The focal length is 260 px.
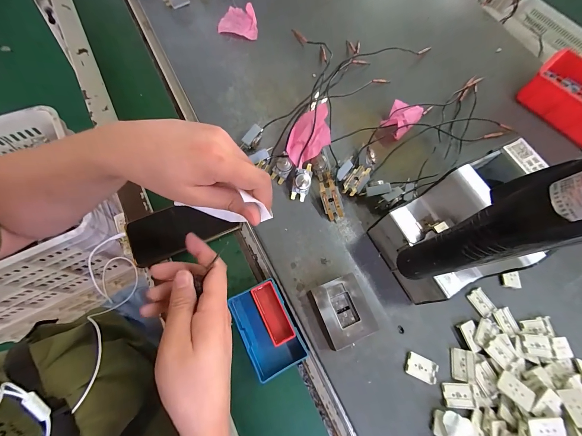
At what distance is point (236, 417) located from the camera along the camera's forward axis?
335mm

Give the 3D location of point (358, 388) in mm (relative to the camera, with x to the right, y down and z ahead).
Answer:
(86, 218, 335)

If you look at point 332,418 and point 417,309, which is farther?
point 417,309

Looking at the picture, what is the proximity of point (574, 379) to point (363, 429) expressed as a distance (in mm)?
283

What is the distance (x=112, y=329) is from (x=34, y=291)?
0.411 m

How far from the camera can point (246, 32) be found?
540 mm

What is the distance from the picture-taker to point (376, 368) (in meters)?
0.344

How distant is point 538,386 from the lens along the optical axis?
0.329 m

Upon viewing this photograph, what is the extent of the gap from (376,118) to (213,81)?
312mm

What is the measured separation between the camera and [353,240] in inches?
16.24

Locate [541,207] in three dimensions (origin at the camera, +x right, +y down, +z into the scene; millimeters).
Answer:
(144, -6, 150)

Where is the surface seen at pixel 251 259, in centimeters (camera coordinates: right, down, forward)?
(-6.1, 6.4, 40.9)

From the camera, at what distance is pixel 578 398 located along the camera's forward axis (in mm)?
323

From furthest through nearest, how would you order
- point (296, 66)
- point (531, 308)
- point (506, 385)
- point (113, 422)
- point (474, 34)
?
point (474, 34) → point (296, 66) → point (531, 308) → point (506, 385) → point (113, 422)

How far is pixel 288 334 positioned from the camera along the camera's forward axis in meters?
0.351

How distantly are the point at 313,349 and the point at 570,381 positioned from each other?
33.1 cm

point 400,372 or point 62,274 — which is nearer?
point 400,372

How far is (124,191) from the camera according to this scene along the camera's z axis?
0.416 m

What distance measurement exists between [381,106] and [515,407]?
501mm

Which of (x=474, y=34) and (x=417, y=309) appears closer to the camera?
(x=417, y=309)

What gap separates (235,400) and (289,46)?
0.655m

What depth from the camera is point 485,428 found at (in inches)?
12.57

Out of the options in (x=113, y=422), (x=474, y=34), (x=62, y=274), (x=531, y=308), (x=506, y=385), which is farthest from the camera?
(x=474, y=34)
